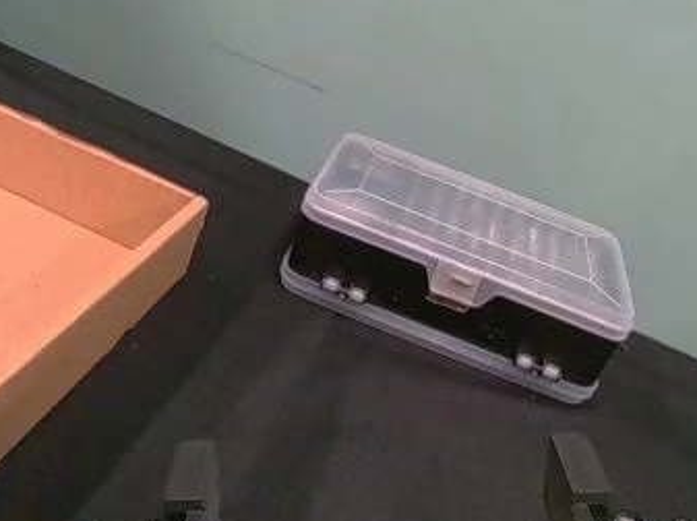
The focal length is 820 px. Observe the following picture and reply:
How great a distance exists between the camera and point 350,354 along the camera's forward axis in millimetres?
360

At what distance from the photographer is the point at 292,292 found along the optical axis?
38.1 centimetres

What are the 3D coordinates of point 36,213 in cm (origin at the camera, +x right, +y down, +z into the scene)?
(-14.1, -2.1, 36.2)

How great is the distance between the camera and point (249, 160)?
47.3 cm

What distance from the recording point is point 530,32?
2.144 feet

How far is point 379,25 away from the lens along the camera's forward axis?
690 millimetres

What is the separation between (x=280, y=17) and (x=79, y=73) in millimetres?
233

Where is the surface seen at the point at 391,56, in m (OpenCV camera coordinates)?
(0.038, -0.178, 0.699)

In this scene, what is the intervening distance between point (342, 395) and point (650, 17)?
1.451ft

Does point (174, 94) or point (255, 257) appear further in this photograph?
point (174, 94)

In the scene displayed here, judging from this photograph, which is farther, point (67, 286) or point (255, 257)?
point (255, 257)

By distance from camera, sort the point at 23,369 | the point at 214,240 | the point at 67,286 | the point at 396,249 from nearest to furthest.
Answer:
1. the point at 23,369
2. the point at 67,286
3. the point at 396,249
4. the point at 214,240

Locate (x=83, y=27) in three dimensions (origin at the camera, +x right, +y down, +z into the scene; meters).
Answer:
(-0.263, -0.231, 0.783)

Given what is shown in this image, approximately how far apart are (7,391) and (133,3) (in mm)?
601

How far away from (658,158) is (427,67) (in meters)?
0.205

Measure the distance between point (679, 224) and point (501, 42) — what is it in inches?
8.37

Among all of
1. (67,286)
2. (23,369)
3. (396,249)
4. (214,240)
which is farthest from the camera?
(214,240)

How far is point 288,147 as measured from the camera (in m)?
0.771

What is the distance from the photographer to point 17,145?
1.170ft

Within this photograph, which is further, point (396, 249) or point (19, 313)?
point (396, 249)

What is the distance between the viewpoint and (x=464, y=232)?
0.379 metres

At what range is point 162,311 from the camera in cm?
34.1

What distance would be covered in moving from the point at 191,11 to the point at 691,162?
45.7cm
